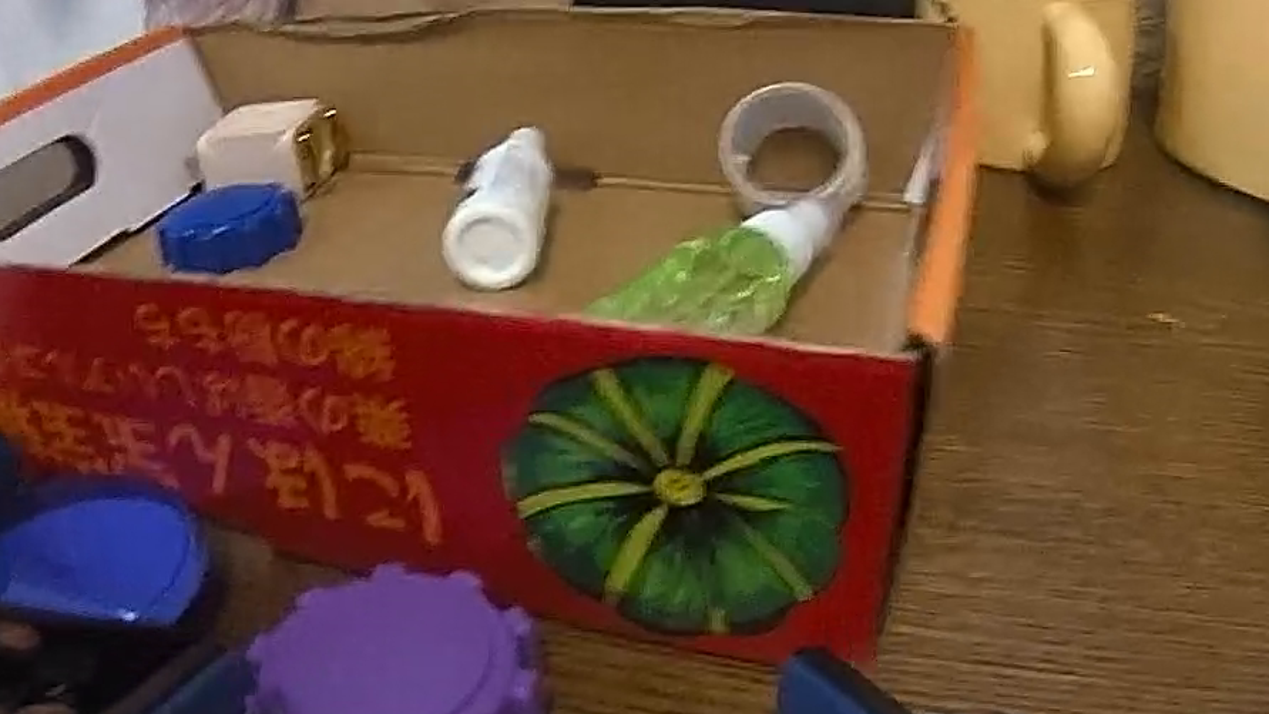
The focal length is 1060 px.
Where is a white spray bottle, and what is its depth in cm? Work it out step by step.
Location: (497, 213)
Edges: (462, 190), (547, 228)
Size in the image = sqrt((547 - 462)^2 + (228 - 190)^2) = 93 px
Real size ≈ 2.9 cm
Distance from the camera = focal length * real size / size in the image = 1060 * 2.9 / 93 = 33.1 cm
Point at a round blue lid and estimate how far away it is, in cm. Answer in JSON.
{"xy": [70, 562], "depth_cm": 21.4}
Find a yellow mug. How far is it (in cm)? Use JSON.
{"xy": [1038, 54], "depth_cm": 35.0}
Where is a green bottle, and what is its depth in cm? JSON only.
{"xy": [712, 274], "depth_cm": 27.3}
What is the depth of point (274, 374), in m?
0.195
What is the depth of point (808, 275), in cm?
31.9
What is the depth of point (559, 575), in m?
0.196
